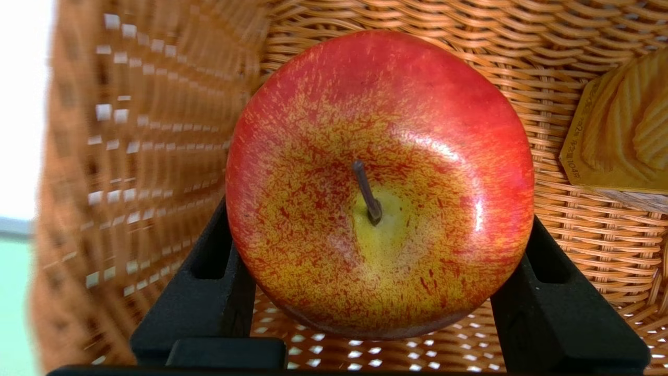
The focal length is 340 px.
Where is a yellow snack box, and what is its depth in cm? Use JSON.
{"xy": [620, 130], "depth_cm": 13.4}
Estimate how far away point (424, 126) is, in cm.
6.4
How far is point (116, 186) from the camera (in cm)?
10.5
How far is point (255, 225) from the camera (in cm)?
7.3
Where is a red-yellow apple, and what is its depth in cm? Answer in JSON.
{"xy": [381, 183], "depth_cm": 6.9}
